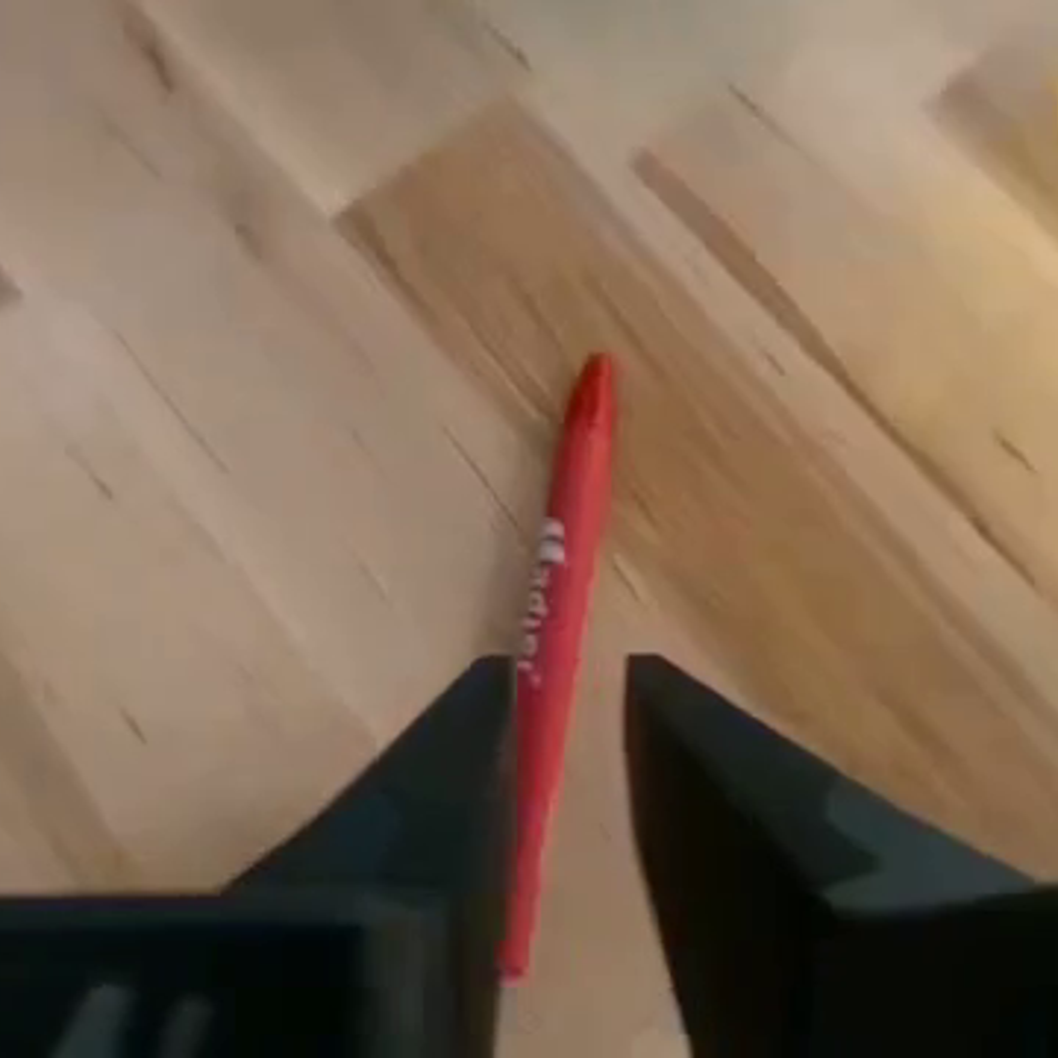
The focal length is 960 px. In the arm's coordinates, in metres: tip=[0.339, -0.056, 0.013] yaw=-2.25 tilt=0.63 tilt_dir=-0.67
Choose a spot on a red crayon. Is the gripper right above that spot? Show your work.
Red crayon: pixel (551, 648)
Going straight down, the gripper lands at: (564, 710)
Offset right in the image ~ -0.001 m
Offset up in the image ~ 0.008 m
Image right, in the arm's axes = (cos(yaw), sin(yaw)) = (cos(-2.25), sin(-2.25)) = (-0.628, -0.778)
Image up, in the arm's axes = (-sin(yaw), cos(yaw)) = (0.778, -0.628)
Move = offset right * image right + offset up * image up = -0.001 * (-0.628, -0.778) + 0.008 * (0.778, -0.628) = (0.007, -0.004) m
Goal = tip + move = (0.339, -0.056) + (0.007, -0.004) = (0.346, -0.060) m
Distance to move = sqrt(0.007**2 + (-0.004)**2) = 0.008 m
Lined up (within 0.02 m)? 0.008 < 0.02, so yes
